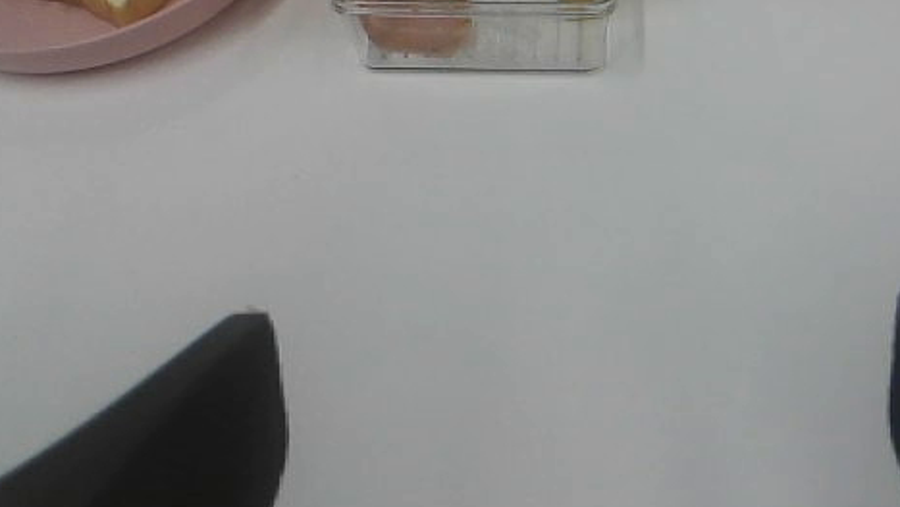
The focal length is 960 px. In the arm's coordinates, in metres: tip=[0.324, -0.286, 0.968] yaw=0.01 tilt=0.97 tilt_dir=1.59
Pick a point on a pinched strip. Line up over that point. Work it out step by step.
Pinched strip: pixel (438, 35)
Where the gripper would land: below the picture
Gap right in the picture ~ -0.059 m
Gap up in the picture ~ 0.251 m
Picture right, in the arm's axes = (cos(yaw), sin(yaw)) = (cos(0.01), sin(0.01)) = (1.000, 0.010)
Picture up, in the arm's axes = (-sin(yaw), cos(yaw)) = (-0.010, 1.000)
Move = gap right * picture right + gap up * picture up = -0.059 * (1.000, 0.010) + 0.251 * (-0.010, 1.000) = (-0.062, 0.250) m
New position = tip + move = (0.324, -0.286) + (-0.062, 0.250) = (0.262, -0.036) m
Distance to move = sqrt((-0.062)**2 + 0.250**2) = 0.258 m
Already lined up (within 0.02 m)? 0.258 >= 0.02, so no
